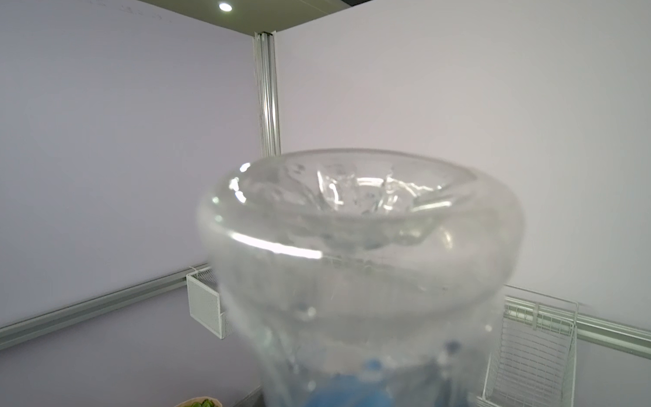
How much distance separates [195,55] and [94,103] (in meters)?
0.237

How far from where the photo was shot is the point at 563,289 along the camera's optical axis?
449 millimetres

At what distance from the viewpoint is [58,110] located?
589 mm

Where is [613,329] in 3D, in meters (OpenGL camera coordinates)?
(0.448, -0.183, -0.402)

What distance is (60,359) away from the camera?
2.004 feet

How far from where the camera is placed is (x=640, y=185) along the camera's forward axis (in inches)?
14.47

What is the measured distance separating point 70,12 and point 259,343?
2.458ft

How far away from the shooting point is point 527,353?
0.503 meters

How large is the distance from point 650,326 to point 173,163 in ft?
3.073

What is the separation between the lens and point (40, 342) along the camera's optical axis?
0.587 m

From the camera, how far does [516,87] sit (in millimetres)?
460

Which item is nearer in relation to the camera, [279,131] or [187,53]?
[187,53]

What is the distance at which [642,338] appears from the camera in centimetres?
37.6

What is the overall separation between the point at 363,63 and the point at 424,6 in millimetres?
159

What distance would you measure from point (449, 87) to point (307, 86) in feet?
1.245

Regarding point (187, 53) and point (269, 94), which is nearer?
point (187, 53)

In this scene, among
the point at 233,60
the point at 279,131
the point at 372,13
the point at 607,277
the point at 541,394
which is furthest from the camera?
the point at 279,131

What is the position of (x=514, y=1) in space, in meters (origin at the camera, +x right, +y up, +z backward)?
(0.305, 0.304, -0.449)

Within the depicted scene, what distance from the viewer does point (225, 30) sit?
2.613ft

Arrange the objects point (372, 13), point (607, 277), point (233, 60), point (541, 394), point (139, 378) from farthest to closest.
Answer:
point (233, 60)
point (139, 378)
point (372, 13)
point (541, 394)
point (607, 277)

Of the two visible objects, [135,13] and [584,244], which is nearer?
[584,244]

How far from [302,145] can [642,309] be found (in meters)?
0.757

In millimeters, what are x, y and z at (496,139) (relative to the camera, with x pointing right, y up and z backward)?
(303, 105, -490)
